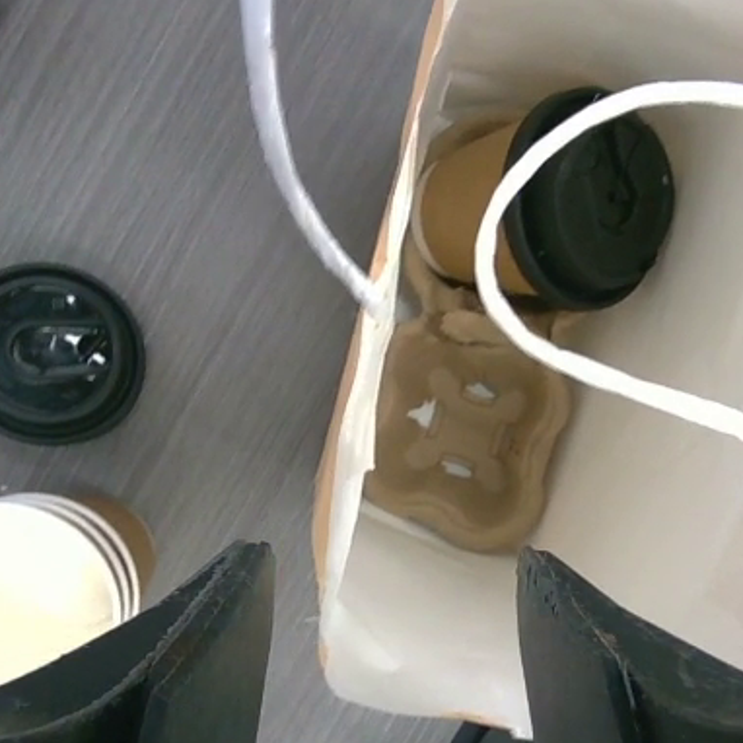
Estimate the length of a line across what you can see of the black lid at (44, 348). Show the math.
Actual size ≈ 8.6 cm
Opposite edges: (44, 265), (44, 444)
Apparent size = 444 − 265 = 179 px
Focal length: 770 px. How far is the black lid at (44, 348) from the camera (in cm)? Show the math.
Distance = focal length × actual size ÷ apparent size = 770 × 8.6 ÷ 179 = 37.0 cm
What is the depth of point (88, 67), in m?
0.39
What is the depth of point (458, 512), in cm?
40.7
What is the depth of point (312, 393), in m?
0.42
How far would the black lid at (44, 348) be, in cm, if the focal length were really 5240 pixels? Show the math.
Distance = focal length × actual size ÷ apparent size = 5240 × 8.6 ÷ 179 = 251.8 cm
